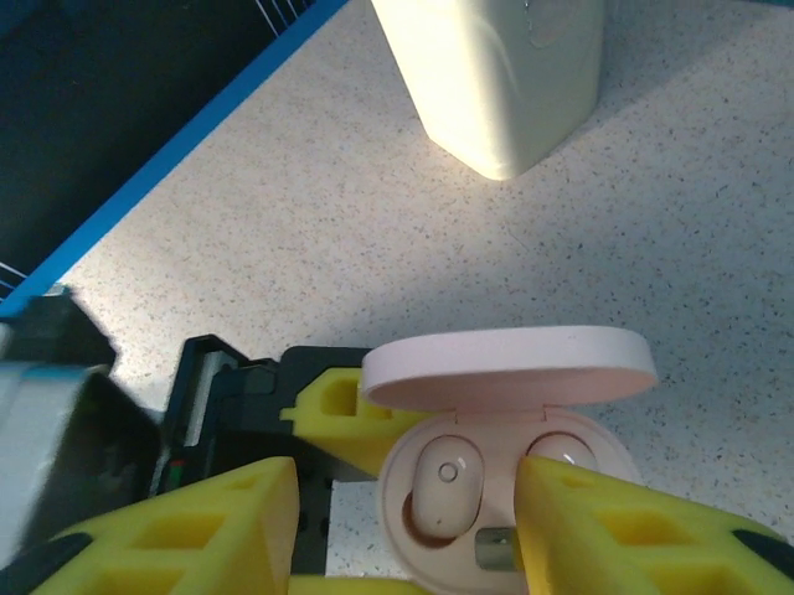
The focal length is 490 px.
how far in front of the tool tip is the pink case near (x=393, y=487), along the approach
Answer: 0.014 metres.
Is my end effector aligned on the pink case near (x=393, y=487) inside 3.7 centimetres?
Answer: Yes.
